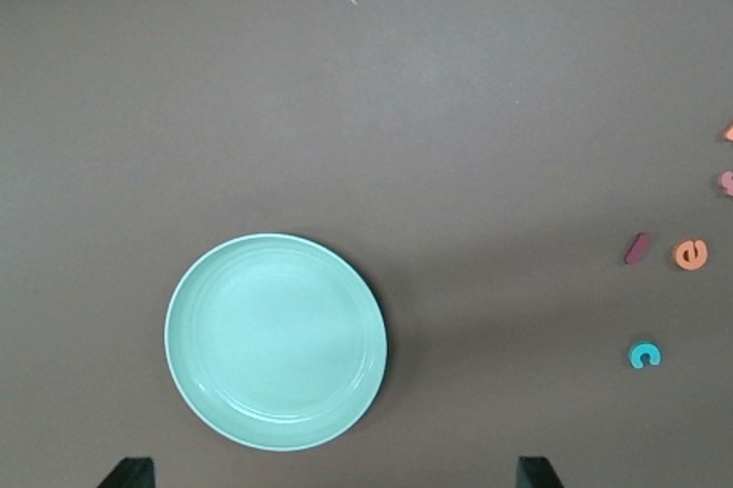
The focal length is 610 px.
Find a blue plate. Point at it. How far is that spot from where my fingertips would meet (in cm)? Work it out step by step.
Where the fingertips would meet: pixel (337, 470), depth ~ 16.4 cm
Blue plate: pixel (274, 330), depth ~ 55.3 cm
Ahead = object depth - fingertip depth = 55.3 - 16.4 = 38.9 cm
Right of the fingertips ~ -8.2 cm
Down from the fingertips ~ 2.1 cm
Distance = sqrt(ahead**2 + right**2 + down**2) = sqrt(38.9**2 + (-8.2)**2 + 2.1**2) = 39.8 cm
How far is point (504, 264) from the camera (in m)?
0.531
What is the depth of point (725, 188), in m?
0.500
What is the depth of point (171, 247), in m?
0.557
